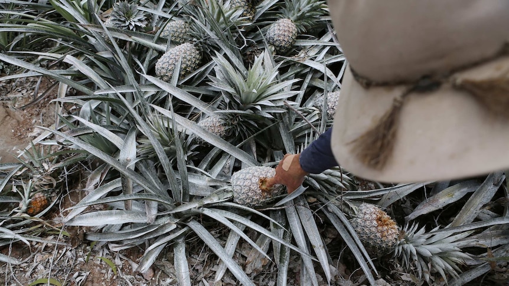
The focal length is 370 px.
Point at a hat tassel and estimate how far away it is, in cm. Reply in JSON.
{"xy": [379, 138], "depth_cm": 54.8}
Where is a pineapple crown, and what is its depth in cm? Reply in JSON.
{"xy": [252, 85], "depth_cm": 107.7}
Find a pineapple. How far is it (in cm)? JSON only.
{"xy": [409, 243], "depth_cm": 100.6}
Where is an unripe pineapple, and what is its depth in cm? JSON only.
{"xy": [254, 186], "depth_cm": 99.0}
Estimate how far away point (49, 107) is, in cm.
137.7
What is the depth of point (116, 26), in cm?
136.2
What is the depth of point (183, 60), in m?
1.263
